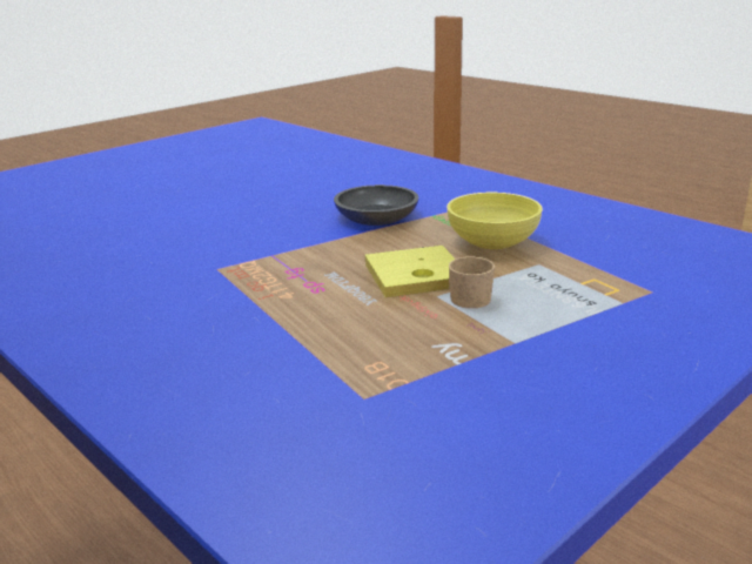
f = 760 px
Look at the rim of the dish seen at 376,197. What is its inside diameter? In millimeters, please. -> 92
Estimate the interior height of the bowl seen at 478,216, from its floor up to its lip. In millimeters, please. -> 39
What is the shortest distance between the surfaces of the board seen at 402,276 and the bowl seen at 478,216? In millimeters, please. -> 23
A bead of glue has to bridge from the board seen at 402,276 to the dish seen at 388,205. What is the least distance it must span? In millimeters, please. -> 89
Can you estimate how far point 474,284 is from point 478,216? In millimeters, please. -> 200
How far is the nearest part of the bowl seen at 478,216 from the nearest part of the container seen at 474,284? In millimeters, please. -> 75
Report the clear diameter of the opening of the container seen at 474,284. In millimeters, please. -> 39
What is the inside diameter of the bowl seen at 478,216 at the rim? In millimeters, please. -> 94
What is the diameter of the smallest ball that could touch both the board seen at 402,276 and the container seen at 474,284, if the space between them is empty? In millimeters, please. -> 8
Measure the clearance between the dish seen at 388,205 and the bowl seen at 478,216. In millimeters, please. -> 58
